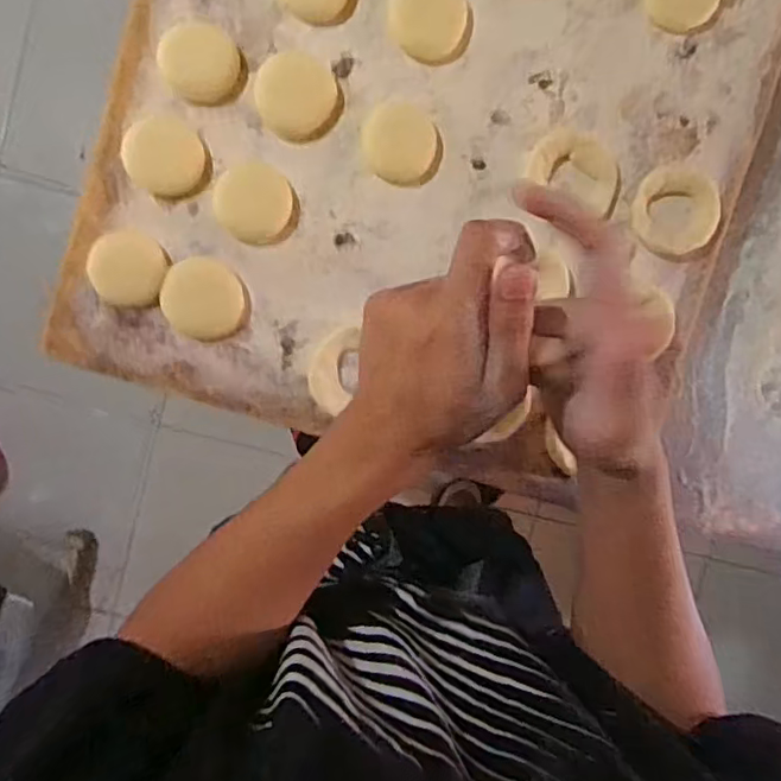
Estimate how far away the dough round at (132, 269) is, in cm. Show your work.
Opposite edges: (85, 267), (168, 267)
Real span ≈ 5.4 cm
Span in the image = 168 - 85 = 83 px
Focal length ≈ 700 px
Depth = focal length * real span / span in the image = 700 * 5.4 / 83 = 45.5 cm
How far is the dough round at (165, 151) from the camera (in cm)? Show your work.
Opposite edges: (119, 156), (209, 156)
Real span ≈ 5.7 cm
Span in the image = 209 - 119 = 90 px
Depth = focal length * real span / span in the image = 700 * 5.7 / 90 = 44.3 cm
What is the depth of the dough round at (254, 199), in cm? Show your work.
Opposite edges: (211, 203), (297, 203)
Real span ≈ 5.6 cm
Span in the image = 297 - 211 = 86 px
Depth = focal length * real span / span in the image = 700 * 5.6 / 86 = 45.6 cm
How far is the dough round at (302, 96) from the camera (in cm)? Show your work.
Opposite edges: (296, 50), (296, 142)
Real span ≈ 6.0 cm
Span in the image = 142 - 50 = 92 px
Depth = focal length * real span / span in the image = 700 * 6.0 / 92 = 45.7 cm
